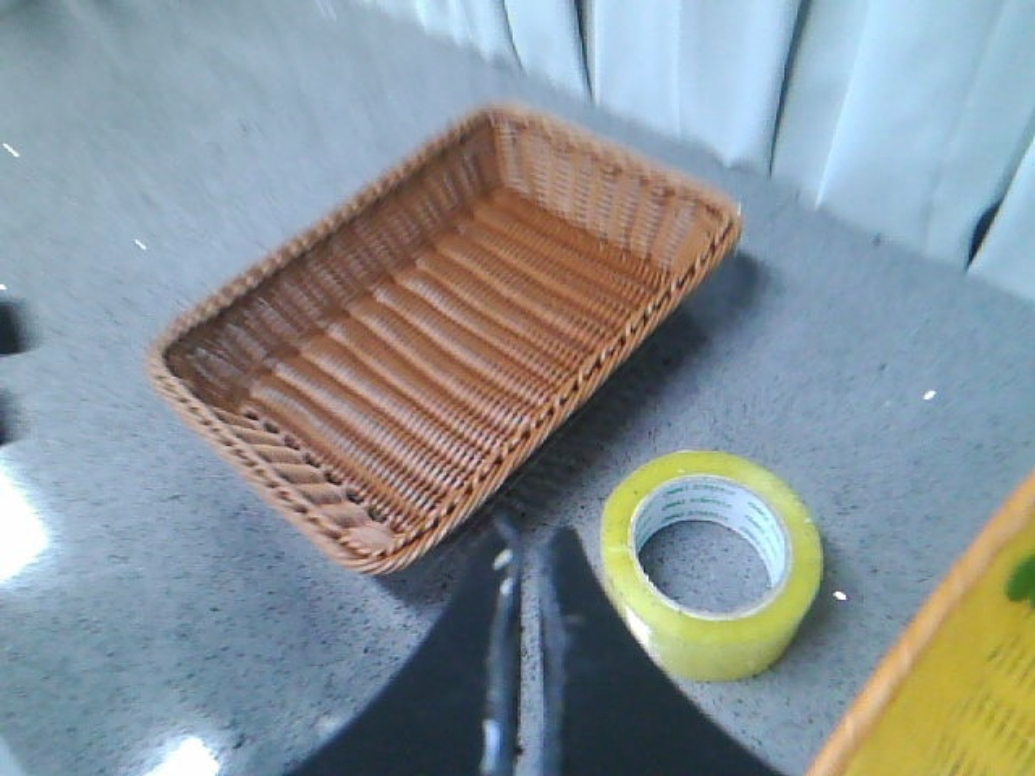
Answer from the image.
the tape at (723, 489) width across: 0.106 m
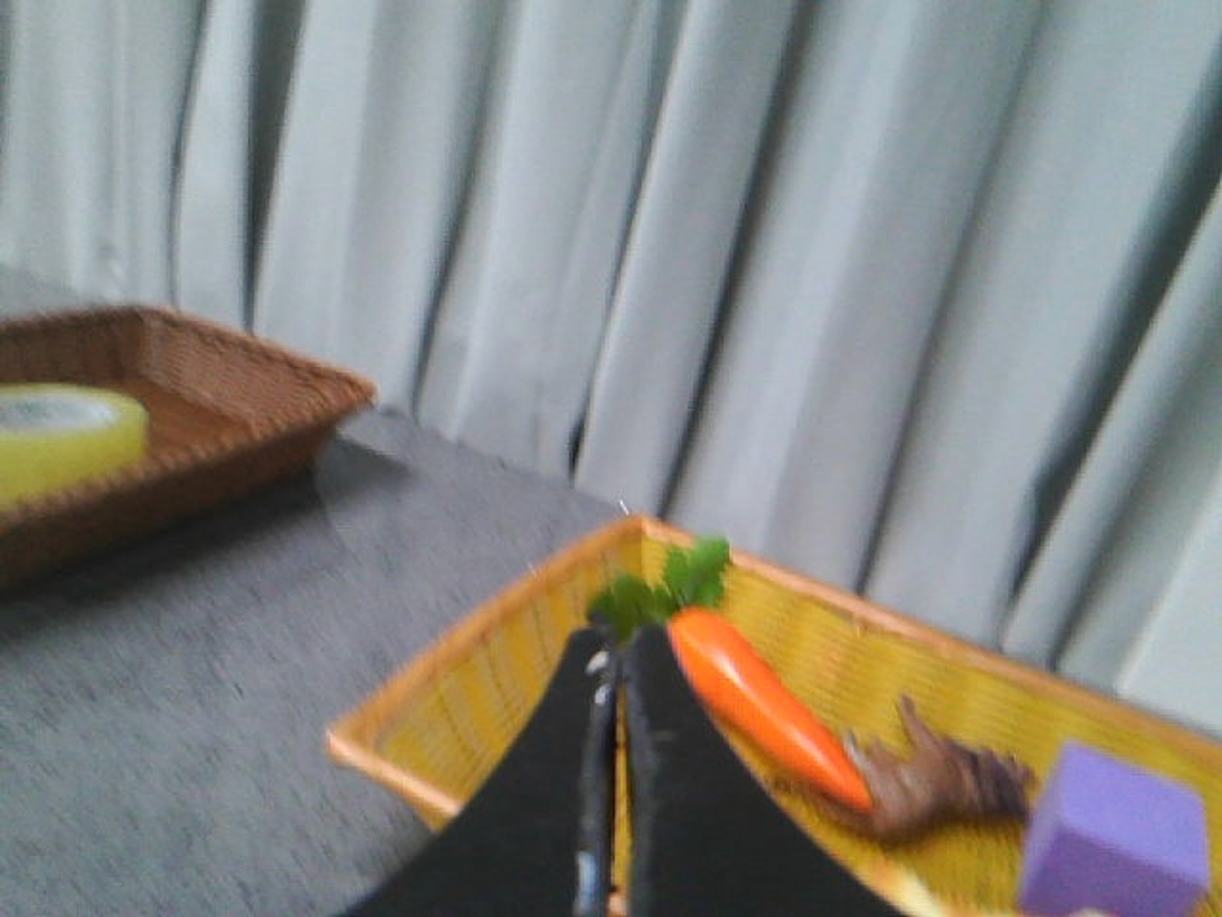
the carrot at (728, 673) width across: 0.031 m
